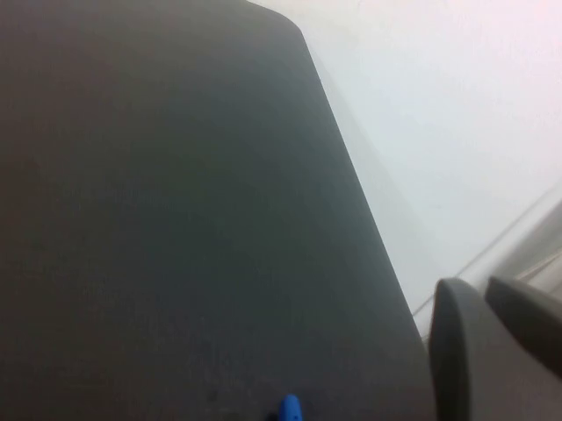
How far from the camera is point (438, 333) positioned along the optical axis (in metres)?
0.115

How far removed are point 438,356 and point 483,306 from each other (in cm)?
2.0

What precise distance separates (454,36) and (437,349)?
40.5cm

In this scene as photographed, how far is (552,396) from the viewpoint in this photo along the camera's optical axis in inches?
2.76

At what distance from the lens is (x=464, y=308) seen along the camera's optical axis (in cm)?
9.9

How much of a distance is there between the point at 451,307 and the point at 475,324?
0.038 feet

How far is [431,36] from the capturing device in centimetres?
46.9

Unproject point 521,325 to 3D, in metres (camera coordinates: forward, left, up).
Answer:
(0.094, -0.044, -0.019)

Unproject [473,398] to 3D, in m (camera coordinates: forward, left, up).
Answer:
(0.070, -0.026, -0.024)

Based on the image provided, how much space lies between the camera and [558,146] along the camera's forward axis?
412 millimetres

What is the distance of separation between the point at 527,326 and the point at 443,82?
0.407 metres

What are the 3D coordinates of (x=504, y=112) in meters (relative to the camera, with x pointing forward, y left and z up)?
(0.433, -0.188, 0.085)

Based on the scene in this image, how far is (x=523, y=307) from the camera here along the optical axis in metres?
0.100

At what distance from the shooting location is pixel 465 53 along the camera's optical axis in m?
0.450

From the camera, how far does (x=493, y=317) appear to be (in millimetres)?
95

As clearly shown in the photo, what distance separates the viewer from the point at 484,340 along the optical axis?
87mm
